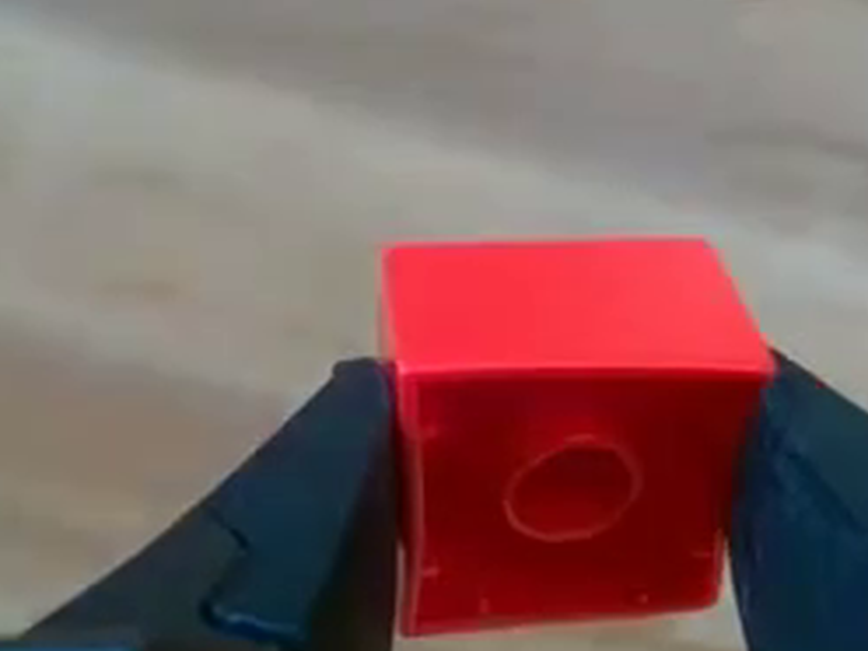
Question: Before I pick it up, is the small red block located at (572, 435) wider than 5.5 centimetres?
Answer: No.

Question: From this vantage point, how far off is the small red block located at (572, 435)?
Answer: About 9 centimetres.

